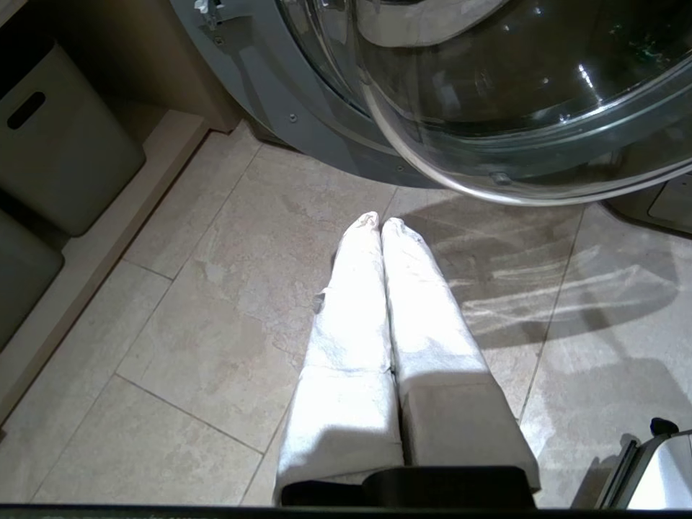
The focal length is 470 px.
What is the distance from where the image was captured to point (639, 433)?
0.657 metres

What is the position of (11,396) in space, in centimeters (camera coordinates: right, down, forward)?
(-63.3, 25.9, 86.7)

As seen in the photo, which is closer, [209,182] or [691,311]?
[691,311]

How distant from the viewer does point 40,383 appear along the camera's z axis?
35.14 inches

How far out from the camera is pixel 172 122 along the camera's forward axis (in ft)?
3.617

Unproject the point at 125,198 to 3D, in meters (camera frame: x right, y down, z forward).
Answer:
(-0.487, -0.136, 1.025)

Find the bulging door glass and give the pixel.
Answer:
(524, 109)

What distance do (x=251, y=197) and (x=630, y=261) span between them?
0.725 meters

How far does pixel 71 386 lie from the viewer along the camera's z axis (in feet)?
2.876

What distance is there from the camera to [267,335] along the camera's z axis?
2.763ft

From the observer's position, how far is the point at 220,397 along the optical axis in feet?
2.643

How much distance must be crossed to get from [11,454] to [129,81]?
2.675 feet

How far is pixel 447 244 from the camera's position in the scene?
859 mm

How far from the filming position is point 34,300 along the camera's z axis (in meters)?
0.924

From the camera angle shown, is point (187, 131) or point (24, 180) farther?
point (187, 131)

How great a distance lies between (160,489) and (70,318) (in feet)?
1.322

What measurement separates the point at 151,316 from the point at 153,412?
190mm

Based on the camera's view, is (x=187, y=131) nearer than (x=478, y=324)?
No
